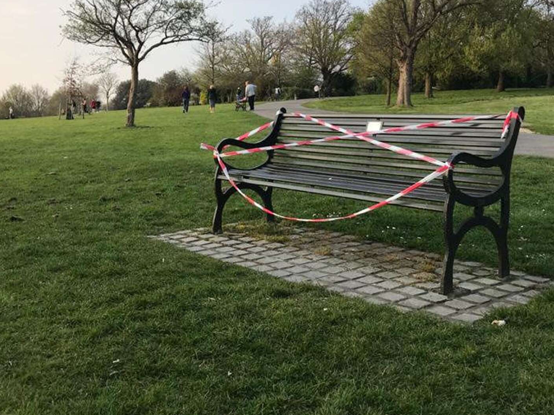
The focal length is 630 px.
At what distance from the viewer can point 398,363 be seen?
129 inches

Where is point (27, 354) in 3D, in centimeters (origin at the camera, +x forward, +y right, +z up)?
(345, -137, -81)

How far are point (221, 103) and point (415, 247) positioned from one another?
174 feet

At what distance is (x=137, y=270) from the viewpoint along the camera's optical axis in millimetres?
5002

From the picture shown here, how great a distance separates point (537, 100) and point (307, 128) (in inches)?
1288

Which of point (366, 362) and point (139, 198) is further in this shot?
point (139, 198)

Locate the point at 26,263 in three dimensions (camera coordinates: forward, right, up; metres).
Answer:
(5.25, -2.09, -0.47)

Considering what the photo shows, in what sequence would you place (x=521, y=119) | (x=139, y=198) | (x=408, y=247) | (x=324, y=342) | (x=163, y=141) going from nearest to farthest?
(x=324, y=342) < (x=521, y=119) < (x=408, y=247) < (x=139, y=198) < (x=163, y=141)

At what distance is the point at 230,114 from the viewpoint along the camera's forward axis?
30716 millimetres

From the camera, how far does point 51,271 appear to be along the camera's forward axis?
5032mm

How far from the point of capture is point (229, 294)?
4.42 metres

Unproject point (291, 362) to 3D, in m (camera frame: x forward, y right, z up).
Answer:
(3.31, 0.08, -0.82)

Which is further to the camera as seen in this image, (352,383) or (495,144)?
(495,144)

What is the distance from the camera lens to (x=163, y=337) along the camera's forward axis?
3.63 meters

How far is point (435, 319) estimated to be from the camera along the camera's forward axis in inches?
155

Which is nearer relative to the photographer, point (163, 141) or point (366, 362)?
point (366, 362)

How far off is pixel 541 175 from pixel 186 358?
7.92 meters

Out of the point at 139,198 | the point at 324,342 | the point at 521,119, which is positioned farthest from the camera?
the point at 139,198

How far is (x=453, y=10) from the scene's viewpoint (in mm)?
33641

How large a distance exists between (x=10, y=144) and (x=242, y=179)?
13877 mm

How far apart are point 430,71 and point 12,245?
4434cm

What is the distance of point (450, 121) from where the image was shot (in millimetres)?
5546

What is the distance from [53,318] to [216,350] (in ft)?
3.89
